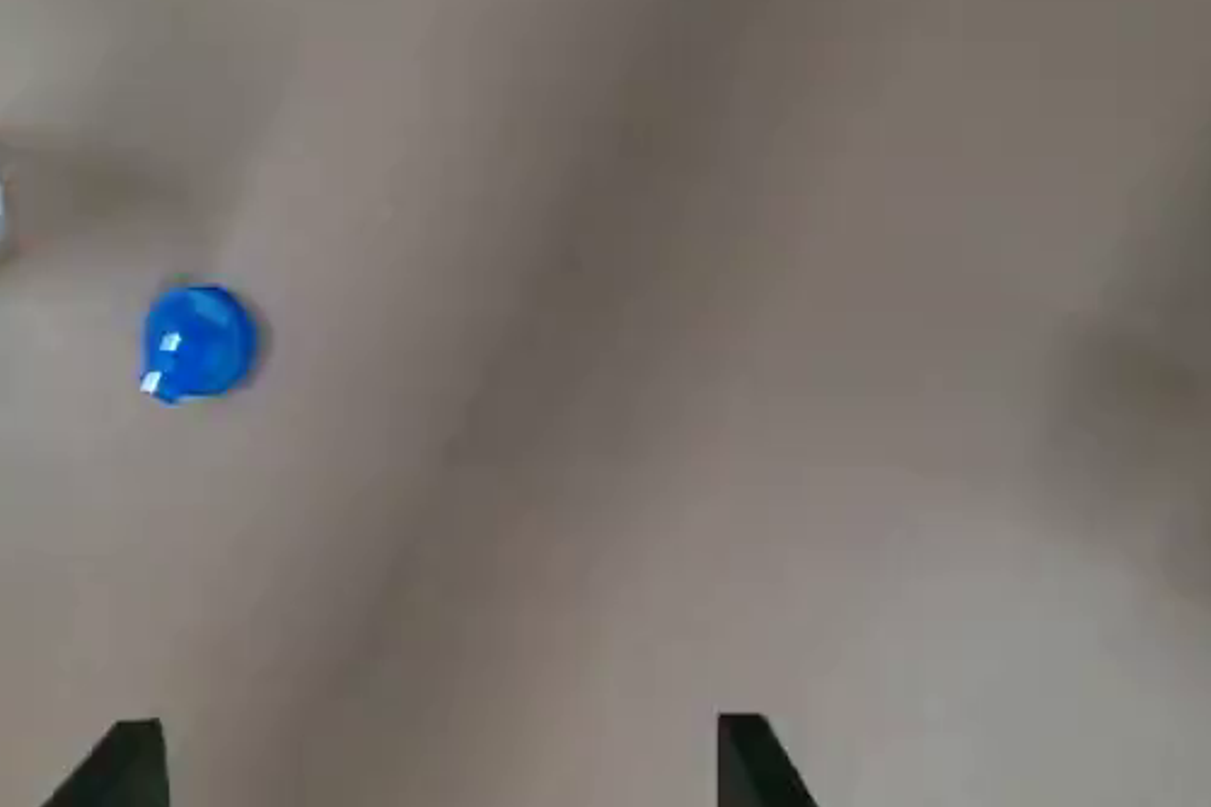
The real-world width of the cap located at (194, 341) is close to 6.4 centimeters.
